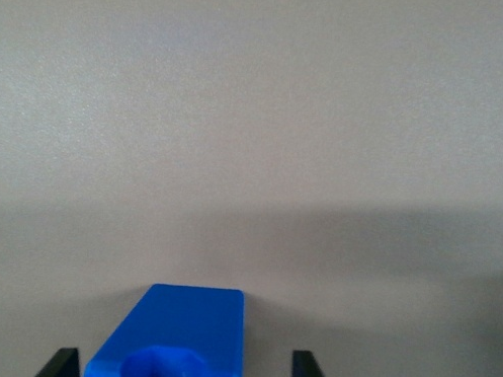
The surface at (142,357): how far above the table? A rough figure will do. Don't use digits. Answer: seven centimetres
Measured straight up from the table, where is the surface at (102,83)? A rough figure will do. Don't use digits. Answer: zero centimetres
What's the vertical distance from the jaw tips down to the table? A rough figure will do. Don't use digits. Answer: three centimetres
